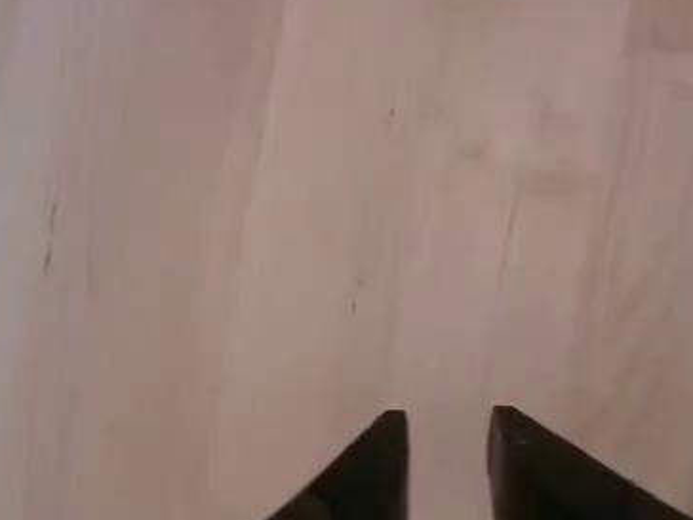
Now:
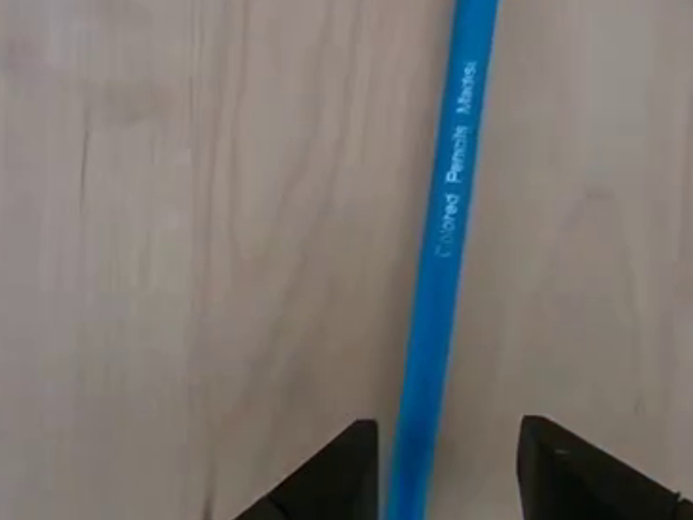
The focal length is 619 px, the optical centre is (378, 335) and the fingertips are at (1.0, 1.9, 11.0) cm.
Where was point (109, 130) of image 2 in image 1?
[532, 204]
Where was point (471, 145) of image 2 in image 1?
out of view
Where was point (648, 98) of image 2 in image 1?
out of view
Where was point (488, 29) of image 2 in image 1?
out of view
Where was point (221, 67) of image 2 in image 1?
[619, 164]
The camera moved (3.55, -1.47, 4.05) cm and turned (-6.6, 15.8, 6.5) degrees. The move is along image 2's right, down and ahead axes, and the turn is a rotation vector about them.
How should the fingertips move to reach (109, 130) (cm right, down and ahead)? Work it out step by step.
Match in image 1: (532, 204)
Lens distortion: small
With the camera's turn undone = (532, 204) rotated by (6.6, -15.8, -6.5) degrees = (341, 124)
Disparity in x = 341 − 109 = 232 px
Pixels from centre = 341 − 378 = -37 px
Depth = (focal length × move right − pixels from centre × move ahead) / disparity = (619 × 3.55 − (-37) × 4.05) / 232 = (2197.45 − (-149.85)) / 232 = 2347.3 / 232 = 10.1 cm
Right of the camera = (x − centre x) × depth / focal length = (109 − 378) × 10.1 / 619 = -4.4 cm
Down from the camera = (y − centre y) × depth / focal length = (130 − 335) × 10.1 / 619 = -3.3 cm
Offset = (right, down, depth) − fingertips = (-4.4, -3.3, 10.1) − (1.0, 1.9, 11.0) = (-5.4, -5.2, -0.9) cm
Would the fingertips close on that exact spot? no
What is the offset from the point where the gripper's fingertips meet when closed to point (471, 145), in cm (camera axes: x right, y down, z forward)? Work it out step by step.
Match in image 1: out of view, so can't triangulate
Depth by eye ≈ 10.2 cm
Right of the camera = (x − centre x) × depth / focal length = (471 − 378) × 10.2 / 619 = 1.5 cm
Down from the camera = (y − centre y) × depth / focal length = (145 − 335) × 10.2 / 619 = -3.1 cm
Offset = (right, down, depth) − fingertips = (1.5, -3.1, 10.2) − (1.0, 1.9, 11.0) = (0.5, -5.0, -0.8) cm
Would the fingertips close on that exact spot? no
